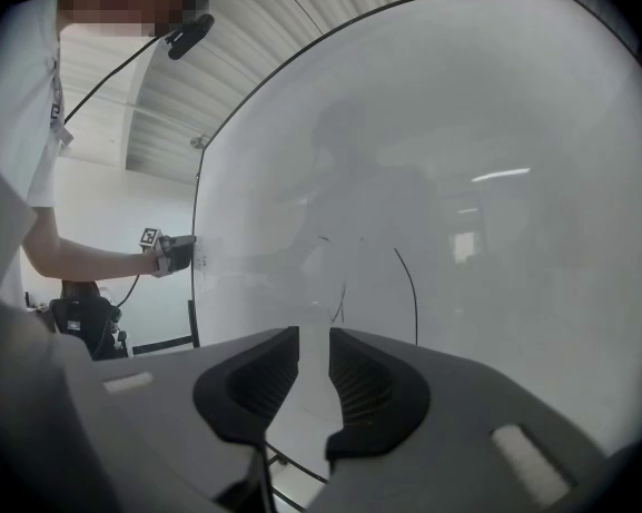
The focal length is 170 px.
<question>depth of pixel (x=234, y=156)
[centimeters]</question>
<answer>32.4 centimeters</answer>
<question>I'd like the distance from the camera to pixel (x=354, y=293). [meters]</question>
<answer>0.166 meters</answer>
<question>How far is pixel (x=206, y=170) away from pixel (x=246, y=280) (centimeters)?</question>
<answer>42.2 centimeters</answer>
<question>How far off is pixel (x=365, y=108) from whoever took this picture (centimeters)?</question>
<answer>15.4 centimeters</answer>
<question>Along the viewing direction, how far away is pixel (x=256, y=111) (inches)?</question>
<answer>11.1 inches</answer>
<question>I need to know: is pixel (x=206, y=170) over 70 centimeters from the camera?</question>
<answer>no</answer>
